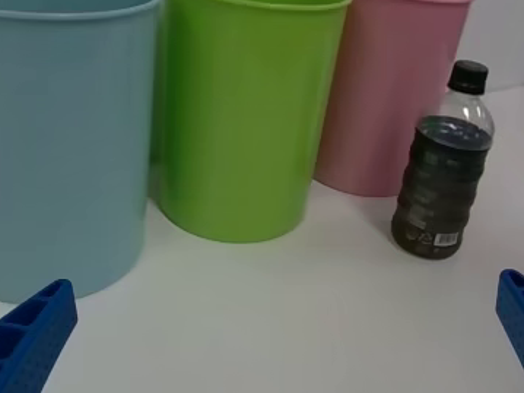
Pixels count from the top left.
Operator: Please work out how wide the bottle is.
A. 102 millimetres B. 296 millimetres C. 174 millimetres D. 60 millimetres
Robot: D
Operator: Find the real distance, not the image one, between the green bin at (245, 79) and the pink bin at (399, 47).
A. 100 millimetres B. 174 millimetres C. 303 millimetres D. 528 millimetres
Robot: B
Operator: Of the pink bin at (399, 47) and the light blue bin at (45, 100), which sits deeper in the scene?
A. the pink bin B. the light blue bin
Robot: A
